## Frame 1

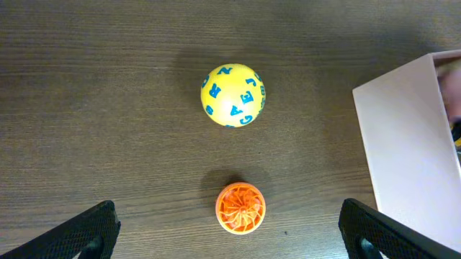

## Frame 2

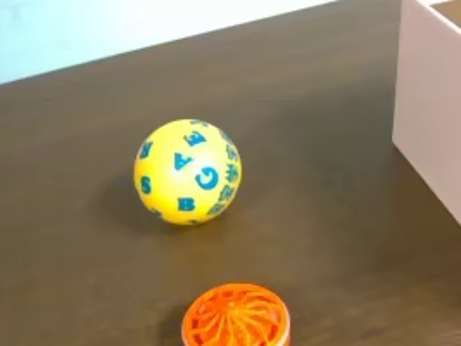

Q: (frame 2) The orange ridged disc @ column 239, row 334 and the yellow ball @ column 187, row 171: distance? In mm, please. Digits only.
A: 104
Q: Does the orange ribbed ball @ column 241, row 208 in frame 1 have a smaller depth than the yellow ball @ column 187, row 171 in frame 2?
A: Yes.
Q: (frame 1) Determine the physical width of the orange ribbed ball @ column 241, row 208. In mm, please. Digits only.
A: 51
